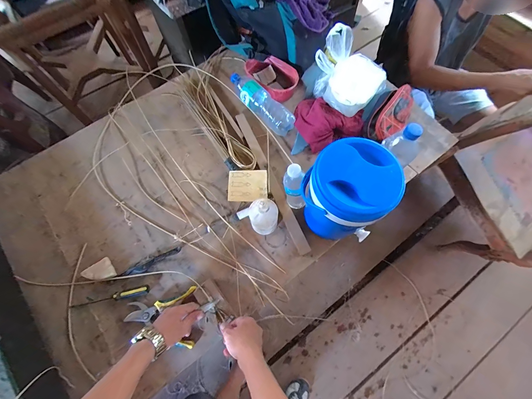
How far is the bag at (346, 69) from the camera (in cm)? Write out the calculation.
Endpoints: (329, 31), (384, 88)
True size ≈ 23.2 cm
Size in the image = √((384 - 329)² + (88 - 31)²) = 79 px
Focal length ≈ 240 px
Depth = focal length · true size / size in the image = 240 · 23.2 / 79 = 70.5 cm
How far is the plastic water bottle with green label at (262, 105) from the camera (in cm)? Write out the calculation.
Endpoints: (231, 75), (291, 130)
True size ≈ 26.8 cm
Size in the image = √((291 - 231)² + (130 - 75)²) = 81 px
Depth = focal length · true size / size in the image = 240 · 26.8 / 81 = 79.4 cm
